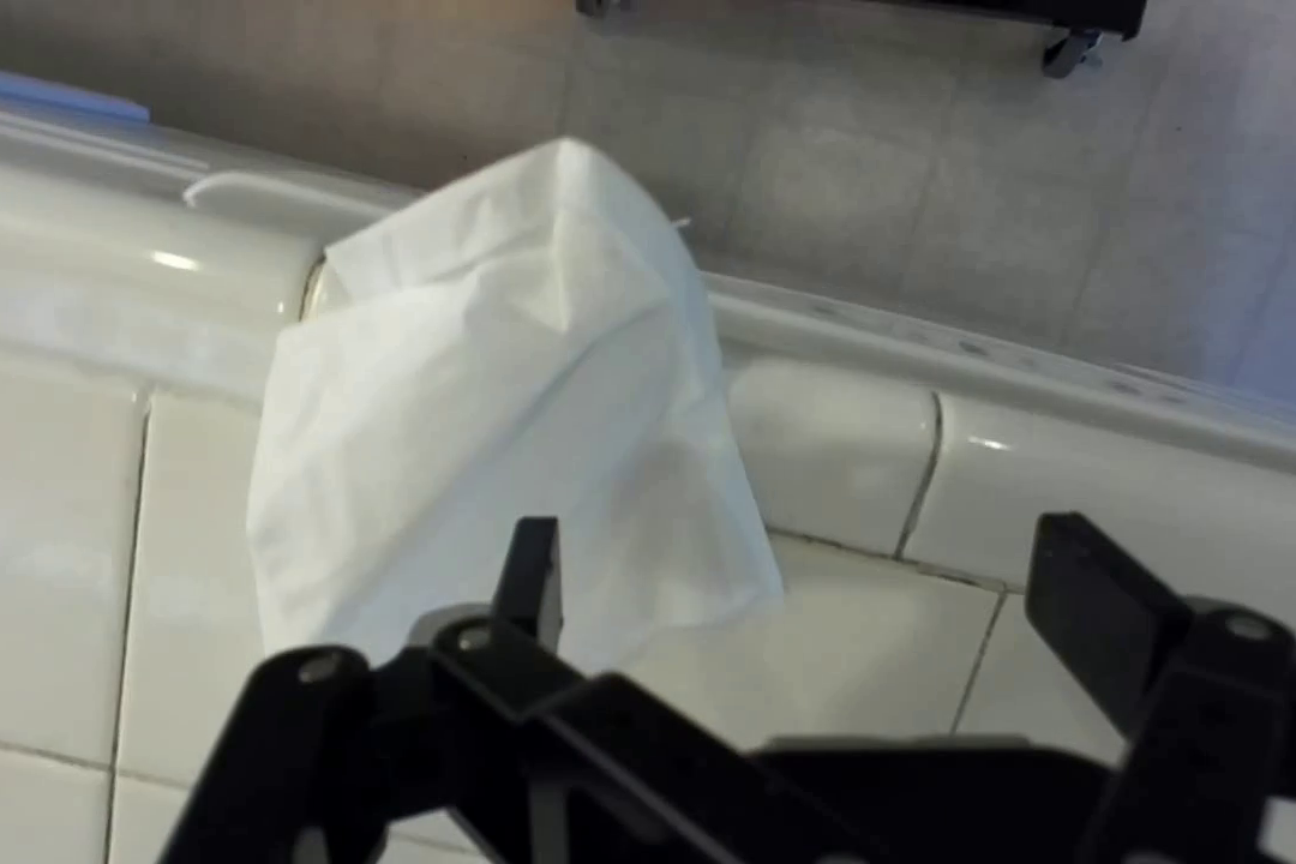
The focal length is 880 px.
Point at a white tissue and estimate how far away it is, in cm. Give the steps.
Location: (504, 394)
Edge pixels: (250, 490), (720, 368)
Apparent size = sqrt((720 - 250)^2 + (490 - 368)^2) = 486 px
Actual size: about 9.8 cm
Depth = focal length * actual size / apparent size = 880 * 9.8 / 486 = 17.7 cm
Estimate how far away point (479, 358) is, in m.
0.161
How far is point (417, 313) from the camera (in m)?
0.168
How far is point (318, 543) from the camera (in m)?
0.169
